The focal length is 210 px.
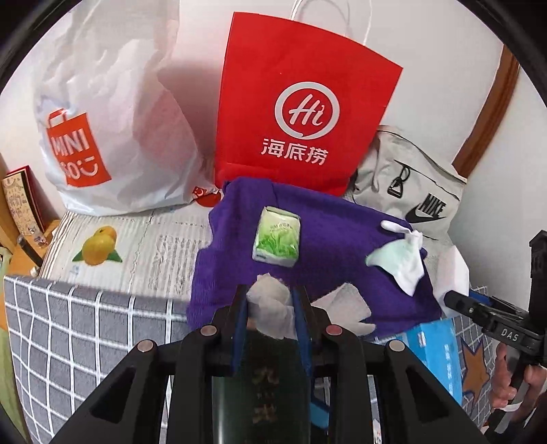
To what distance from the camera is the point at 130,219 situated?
0.26 metres

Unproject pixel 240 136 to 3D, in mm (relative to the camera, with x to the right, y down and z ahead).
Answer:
(-40, -139, 262)

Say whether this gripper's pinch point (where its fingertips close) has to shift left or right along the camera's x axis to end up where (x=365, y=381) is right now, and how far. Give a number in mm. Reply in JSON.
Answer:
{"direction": "right", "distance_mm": 29}

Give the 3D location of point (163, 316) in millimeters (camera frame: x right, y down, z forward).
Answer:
(-108, 80, 183)

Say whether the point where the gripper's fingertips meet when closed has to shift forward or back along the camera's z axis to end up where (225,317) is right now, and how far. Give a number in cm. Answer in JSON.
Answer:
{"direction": "back", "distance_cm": 4.3}

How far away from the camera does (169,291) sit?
0.22 metres

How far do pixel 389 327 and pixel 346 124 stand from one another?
0.27 m

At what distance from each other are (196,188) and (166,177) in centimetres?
7.3

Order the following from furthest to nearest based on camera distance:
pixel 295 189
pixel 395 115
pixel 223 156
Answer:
pixel 395 115 → pixel 295 189 → pixel 223 156

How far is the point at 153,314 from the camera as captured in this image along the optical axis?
0.18m

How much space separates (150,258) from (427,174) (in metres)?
0.49

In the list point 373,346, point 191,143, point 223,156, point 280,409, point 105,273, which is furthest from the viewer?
point 223,156

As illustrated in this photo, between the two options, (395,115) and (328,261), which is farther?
(395,115)

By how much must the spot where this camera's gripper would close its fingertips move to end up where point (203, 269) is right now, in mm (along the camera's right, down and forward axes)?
(-67, -2, 73)

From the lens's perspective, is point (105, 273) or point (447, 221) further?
point (447, 221)

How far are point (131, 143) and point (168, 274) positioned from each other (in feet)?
0.51

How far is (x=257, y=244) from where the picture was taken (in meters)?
0.25

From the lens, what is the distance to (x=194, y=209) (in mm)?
295

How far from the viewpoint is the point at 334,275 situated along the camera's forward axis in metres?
0.28

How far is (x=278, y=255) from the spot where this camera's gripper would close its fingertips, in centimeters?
11.9

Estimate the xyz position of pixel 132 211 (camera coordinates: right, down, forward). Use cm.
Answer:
(-18.9, -3.5, 24.3)

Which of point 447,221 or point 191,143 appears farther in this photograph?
point 447,221

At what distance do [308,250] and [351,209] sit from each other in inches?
4.53

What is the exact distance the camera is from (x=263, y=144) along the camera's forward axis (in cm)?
27.4

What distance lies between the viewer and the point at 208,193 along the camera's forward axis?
1.053ft

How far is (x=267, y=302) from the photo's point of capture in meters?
0.11
